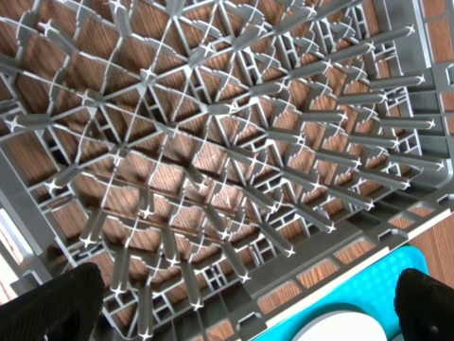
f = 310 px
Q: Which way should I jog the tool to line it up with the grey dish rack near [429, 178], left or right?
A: Right
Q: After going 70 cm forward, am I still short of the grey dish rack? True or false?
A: False
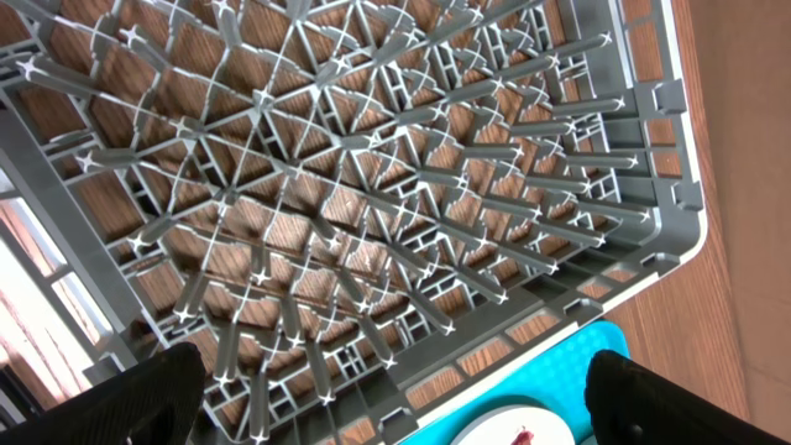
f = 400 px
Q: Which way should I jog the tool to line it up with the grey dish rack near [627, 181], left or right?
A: Right
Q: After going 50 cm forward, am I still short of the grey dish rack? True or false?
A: False
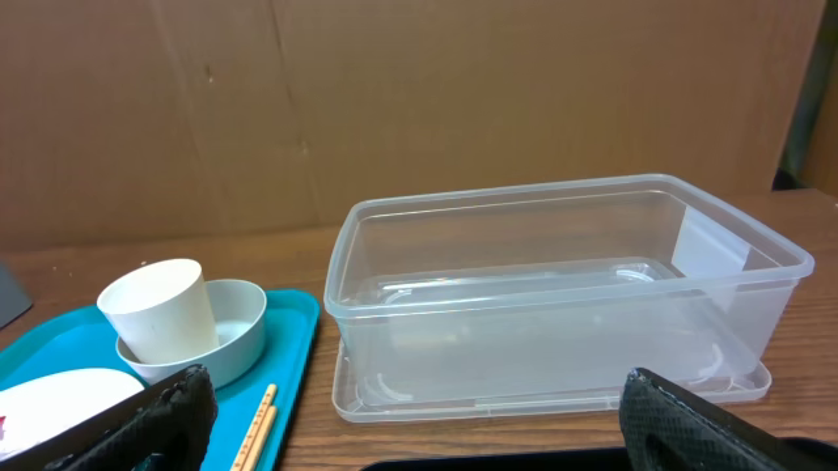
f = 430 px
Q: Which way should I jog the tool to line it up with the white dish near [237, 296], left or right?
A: Left
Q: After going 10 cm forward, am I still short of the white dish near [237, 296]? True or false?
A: True
